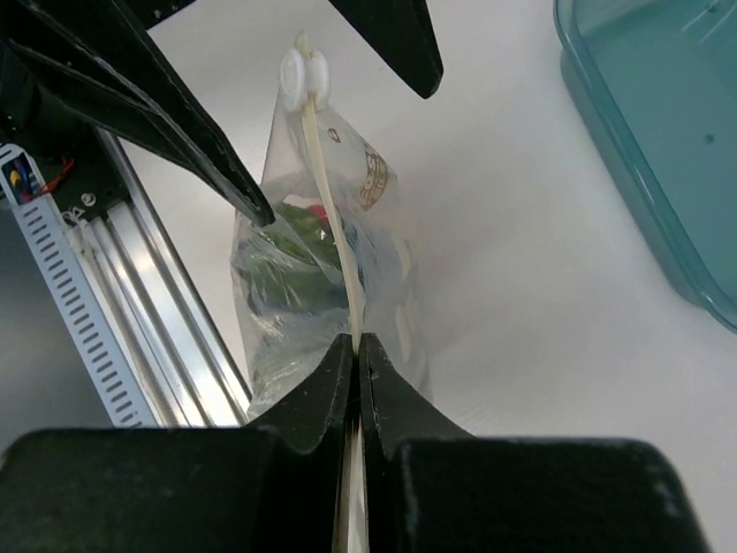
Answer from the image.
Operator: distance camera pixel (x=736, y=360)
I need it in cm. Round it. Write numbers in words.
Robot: forty centimetres
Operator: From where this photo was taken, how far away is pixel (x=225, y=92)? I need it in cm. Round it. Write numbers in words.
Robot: forty-seven centimetres
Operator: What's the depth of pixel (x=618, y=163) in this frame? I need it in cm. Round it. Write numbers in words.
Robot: thirty-nine centimetres
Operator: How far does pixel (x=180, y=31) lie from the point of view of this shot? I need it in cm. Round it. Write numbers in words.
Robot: forty-eight centimetres
